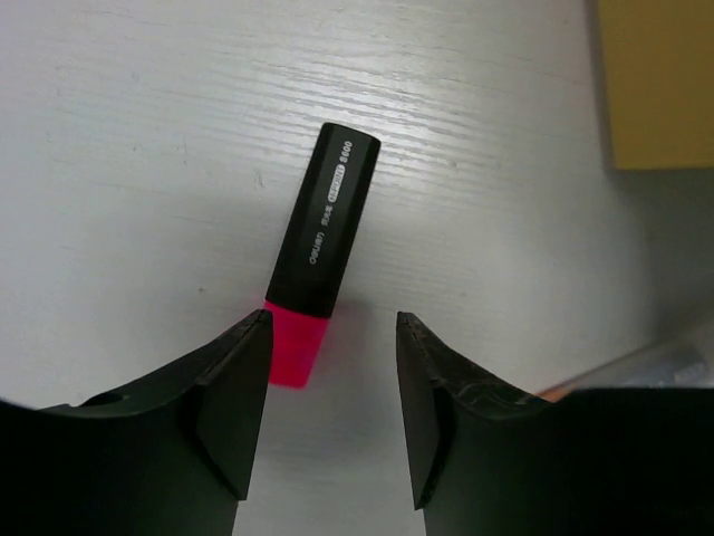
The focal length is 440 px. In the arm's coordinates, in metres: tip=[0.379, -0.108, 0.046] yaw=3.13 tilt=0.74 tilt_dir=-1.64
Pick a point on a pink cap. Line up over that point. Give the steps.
Pink cap: at (298, 334)
Where the gripper would land: (332, 305)
Offset right in the image ≈ -0.014 m
Offset up in the image ≈ -0.012 m
Image right, in the arm's axes = (cos(yaw), sin(yaw)) = (cos(3.13), sin(3.13)) = (-1.000, 0.012)
Image up, in the arm's axes = (-sin(yaw), cos(yaw)) = (-0.012, -1.000)
Move = offset right × image right + offset up × image up = -0.014 × (-1.000, 0.012) + (-0.012) × (-0.012, -1.000) = (0.014, 0.012) m
Goal = tip + move = (0.379, -0.108) + (0.014, 0.012) = (0.393, -0.096) m
Distance to move = √(0.014² + 0.012²) = 0.018 m
Lined up before the move (within 0.02 m)? 0.018 < 0.02, so yes
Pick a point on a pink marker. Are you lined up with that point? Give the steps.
Pink marker: at (310, 265)
Where the gripper would land: (332, 305)
Offset right in the image ≈ -0.008 m
Offset up in the image ≈ 0.016 m
Image right, in the arm's axes = (cos(yaw), sin(yaw)) = (cos(3.13), sin(3.13)) = (-1.000, 0.012)
Image up, in the arm's axes = (-sin(yaw), cos(yaw)) = (-0.012, -1.000)
Move = offset right × image right + offset up × image up = -0.008 × (-1.000, 0.012) + 0.016 × (-0.012, -1.000) = (0.008, -0.016) m
Goal = tip + move = (0.379, -0.108) + (0.008, -0.016) = (0.387, -0.124) m
Distance to move = √(0.008² + (-0.016)²) = 0.018 m
Lined up (within 0.02 m)? 0.018 < 0.02, so yes
